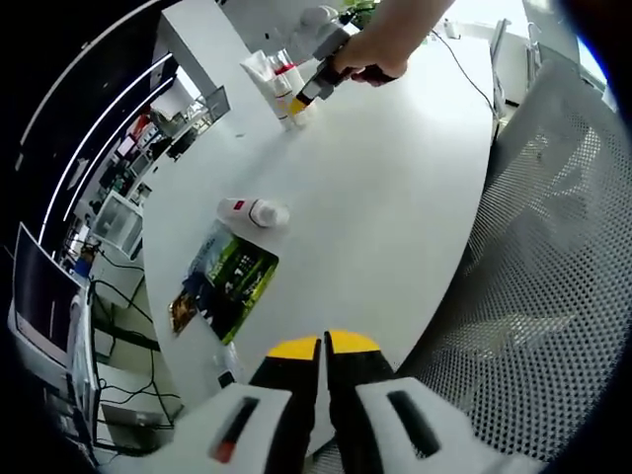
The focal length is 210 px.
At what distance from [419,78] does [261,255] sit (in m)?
0.521

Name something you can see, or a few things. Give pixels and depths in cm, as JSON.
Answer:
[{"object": "white table", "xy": [395, 197], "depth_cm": 20.3}]

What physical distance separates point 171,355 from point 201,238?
199 millimetres

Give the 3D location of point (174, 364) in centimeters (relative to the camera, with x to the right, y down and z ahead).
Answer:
(-20.5, 18.0, 19.8)

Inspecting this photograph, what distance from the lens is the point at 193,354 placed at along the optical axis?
197 mm

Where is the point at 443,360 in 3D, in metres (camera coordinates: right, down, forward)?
(0.092, 0.092, 0.114)

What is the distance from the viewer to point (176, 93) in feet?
10.640

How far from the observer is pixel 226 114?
898mm

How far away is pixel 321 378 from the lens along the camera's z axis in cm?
13.9

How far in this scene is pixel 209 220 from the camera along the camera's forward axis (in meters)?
0.326

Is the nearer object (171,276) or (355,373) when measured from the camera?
(355,373)

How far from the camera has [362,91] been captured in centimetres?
38.9

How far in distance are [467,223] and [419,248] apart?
5.5 centimetres

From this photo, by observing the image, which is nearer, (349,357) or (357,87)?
(349,357)

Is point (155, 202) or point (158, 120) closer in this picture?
point (155, 202)

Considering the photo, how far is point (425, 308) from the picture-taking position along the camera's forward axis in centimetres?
13.9

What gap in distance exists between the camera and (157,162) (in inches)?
62.11

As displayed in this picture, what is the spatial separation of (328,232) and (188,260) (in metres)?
0.246
